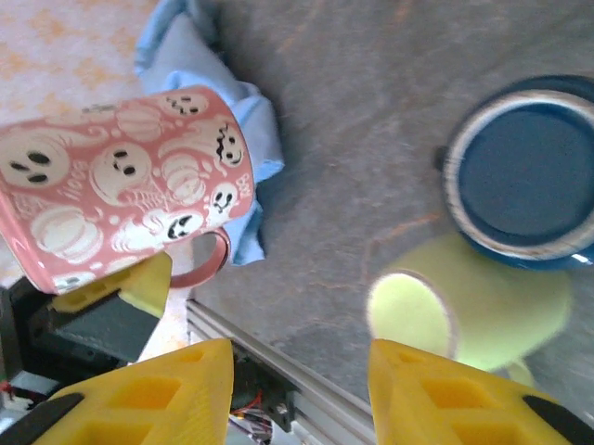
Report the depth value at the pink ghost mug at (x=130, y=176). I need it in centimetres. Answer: 16.6 centimeters
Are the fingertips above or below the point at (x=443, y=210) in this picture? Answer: Below
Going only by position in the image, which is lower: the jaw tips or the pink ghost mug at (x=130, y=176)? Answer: The jaw tips
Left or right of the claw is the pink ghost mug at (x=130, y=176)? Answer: Left
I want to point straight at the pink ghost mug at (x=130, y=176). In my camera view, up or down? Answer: Up
